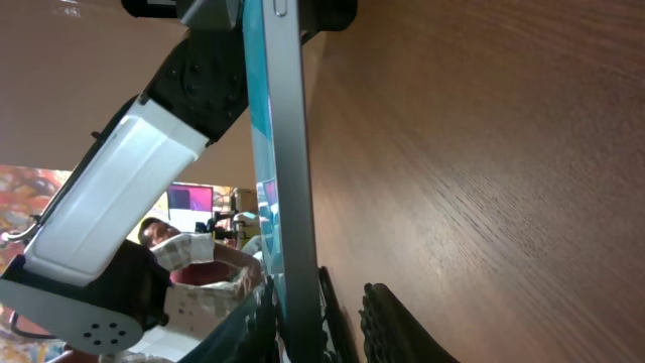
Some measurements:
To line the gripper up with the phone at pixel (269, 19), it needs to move 1.0cm left.
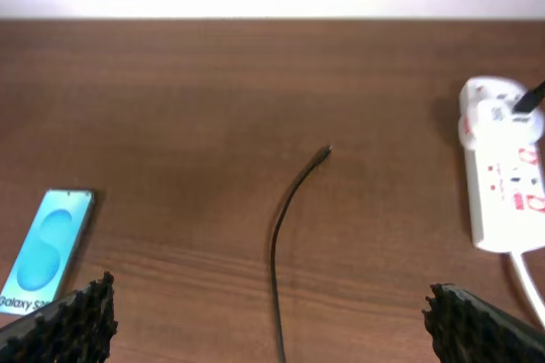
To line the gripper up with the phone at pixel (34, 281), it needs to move 26.4cm left.
